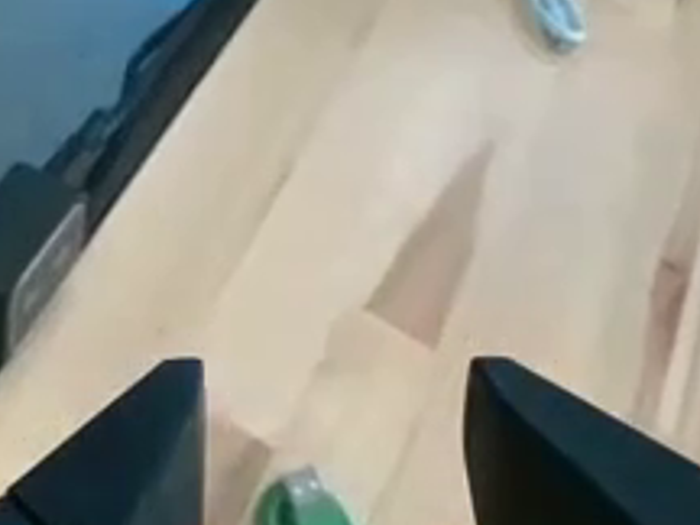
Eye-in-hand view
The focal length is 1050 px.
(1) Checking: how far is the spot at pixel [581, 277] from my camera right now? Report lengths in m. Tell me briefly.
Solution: 0.464 meters.
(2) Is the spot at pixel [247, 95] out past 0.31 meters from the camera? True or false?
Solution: True
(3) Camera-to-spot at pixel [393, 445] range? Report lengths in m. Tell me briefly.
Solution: About 0.391 meters from the camera.
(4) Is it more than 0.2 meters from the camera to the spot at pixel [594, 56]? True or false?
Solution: True
